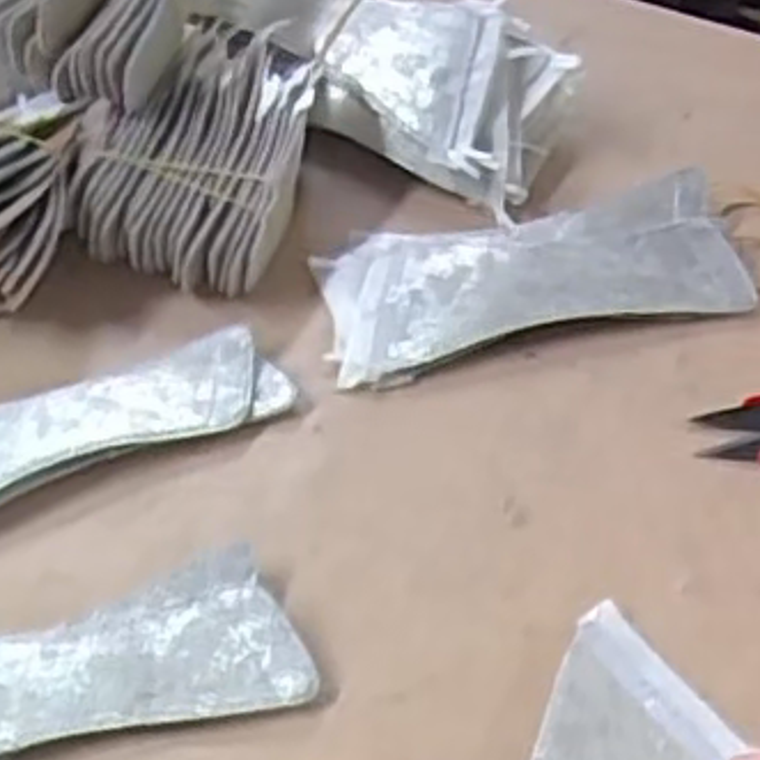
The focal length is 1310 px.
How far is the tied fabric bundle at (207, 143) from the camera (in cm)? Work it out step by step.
Opposite edges: (225, 22), (179, 288)
True size ≈ 11.3 cm
Size in pixels = sqrt((225 - 179)^2 + (288 - 22)^2) = 270 px
Distance from the camera = focal length * true size / size in pixels = 1310 * 11.3 / 270 = 54.8 cm
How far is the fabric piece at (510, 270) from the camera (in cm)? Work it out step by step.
Opposite edges: (331, 325), (732, 240)
True size ≈ 16.8 cm
Size in pixels = sqrt((732 - 331)^2 + (325 - 240)^2) = 410 px
Distance from the camera = focal length * true size / size in pixels = 1310 * 16.8 / 410 = 53.7 cm
